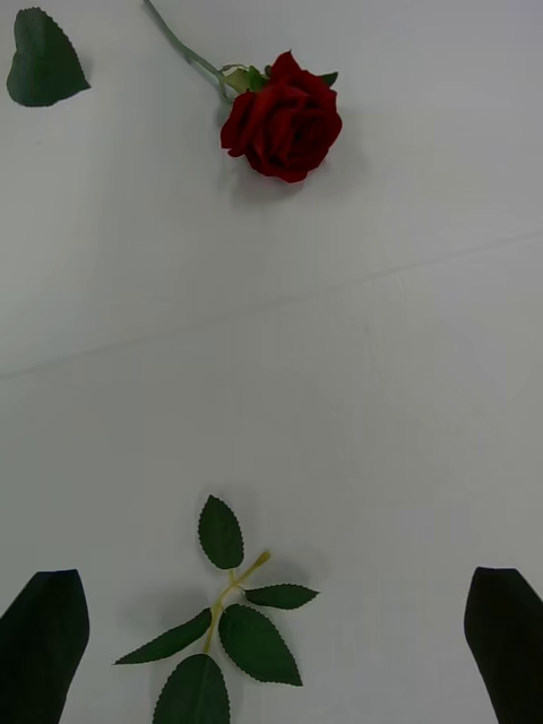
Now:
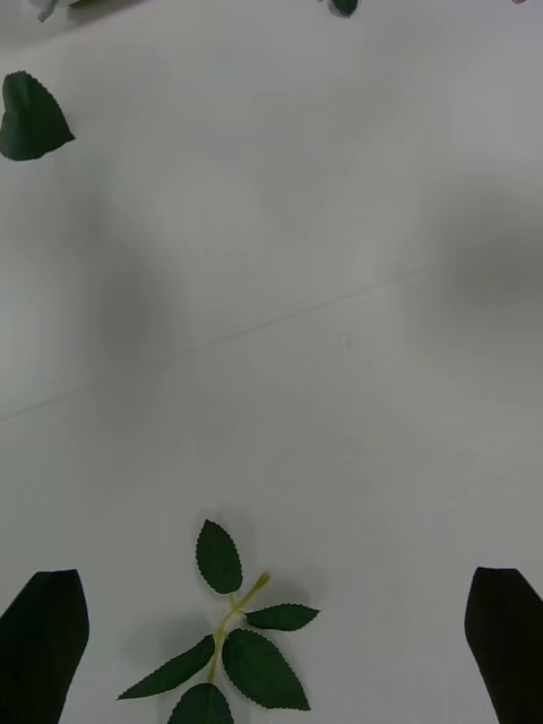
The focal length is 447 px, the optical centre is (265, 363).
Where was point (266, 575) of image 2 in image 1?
[266, 554]
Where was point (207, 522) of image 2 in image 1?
[211, 497]
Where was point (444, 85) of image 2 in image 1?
[485, 60]
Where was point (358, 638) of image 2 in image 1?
[354, 621]
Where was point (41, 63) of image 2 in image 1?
[55, 0]
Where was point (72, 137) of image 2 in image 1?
[88, 86]
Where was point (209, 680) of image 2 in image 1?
[205, 651]
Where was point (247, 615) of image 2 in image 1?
[245, 592]
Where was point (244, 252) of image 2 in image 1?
[264, 224]
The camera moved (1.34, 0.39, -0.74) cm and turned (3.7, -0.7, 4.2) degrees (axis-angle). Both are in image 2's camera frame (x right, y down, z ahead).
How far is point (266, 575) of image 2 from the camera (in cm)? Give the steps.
Same point in image 1: (266, 554)
Lens distortion: small
Without the rotation = (266, 554) rotated by (-3.7, 0.7, -4.2) degrees = (287, 588)
Parallax in x = 287 - 266 = 21 px
Pixels from centre = 287 - 265 = 22 px
Depth = (focal length × move right - pixels from centre × move ahead) / parallax = (447 × 1.34 - 22 × (-0.74)) / 21 = (598.98 - (-16.28)) / 21 = 615.26 / 21 = 29.3 cm
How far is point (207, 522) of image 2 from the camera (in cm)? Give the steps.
Same point in image 1: (211, 497)
Lens distortion: small
Without the rotation = (211, 497) rotated by (-3.7, 0.7, -4.2) degrees = (227, 532)
Parallax in x = 227 - 207 = 20 px
Pixels from centre = 227 - 265 = -38 px
Depth = (focal length × move right - pixels from centre × move ahead) / parallax = (447 × 1.34 - (-38) × (-0.74)) / 20 = (598.98 - 28.12) / 20 = 570.86 / 20 = 28.5 cm
